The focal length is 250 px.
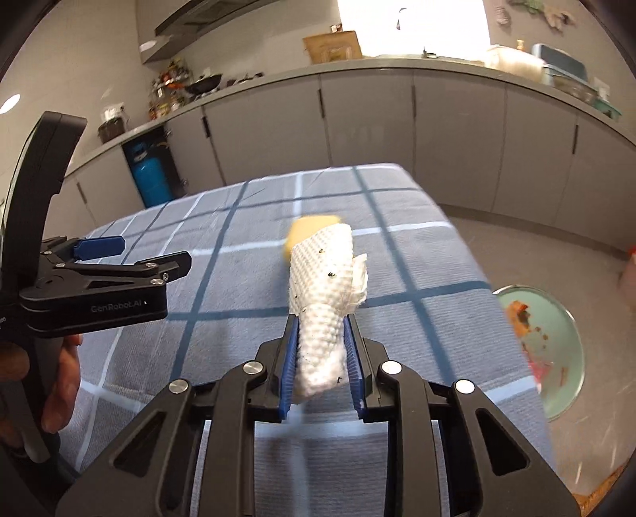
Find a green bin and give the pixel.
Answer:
(556,342)

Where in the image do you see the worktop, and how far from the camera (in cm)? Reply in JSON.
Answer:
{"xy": [222, 286], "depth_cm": 24.5}

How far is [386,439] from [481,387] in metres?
0.07

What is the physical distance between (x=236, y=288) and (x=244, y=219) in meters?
0.14

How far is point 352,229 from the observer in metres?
0.29

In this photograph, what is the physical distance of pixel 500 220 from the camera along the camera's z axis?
3.224ft

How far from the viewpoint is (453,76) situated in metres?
0.67

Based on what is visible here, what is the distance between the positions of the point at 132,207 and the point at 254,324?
1709mm

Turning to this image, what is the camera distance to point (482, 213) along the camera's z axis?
101.4cm

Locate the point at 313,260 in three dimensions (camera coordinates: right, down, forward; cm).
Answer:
(-0.3, -0.1, 13.6)

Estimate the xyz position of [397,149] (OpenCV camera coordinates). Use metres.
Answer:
(0.361, -0.514, 1.005)

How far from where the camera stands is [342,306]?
0.12 m

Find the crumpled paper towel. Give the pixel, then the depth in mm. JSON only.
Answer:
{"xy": [324, 286], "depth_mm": 120}

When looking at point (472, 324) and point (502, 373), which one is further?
point (472, 324)

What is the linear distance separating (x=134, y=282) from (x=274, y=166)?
1.37m

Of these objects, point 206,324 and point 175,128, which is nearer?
point 206,324

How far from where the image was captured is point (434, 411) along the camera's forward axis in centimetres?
6.0

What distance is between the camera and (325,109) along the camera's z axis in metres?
1.00

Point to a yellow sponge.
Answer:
(306, 230)

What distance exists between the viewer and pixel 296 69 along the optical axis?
89.8cm

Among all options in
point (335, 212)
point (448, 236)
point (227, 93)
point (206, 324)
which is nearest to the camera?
point (206, 324)
